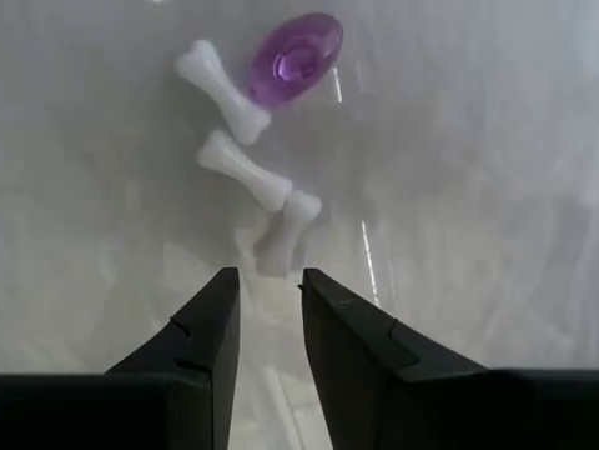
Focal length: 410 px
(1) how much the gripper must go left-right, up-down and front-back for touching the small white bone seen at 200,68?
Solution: Left: 20 mm, up: 56 mm, forward: 1 mm.
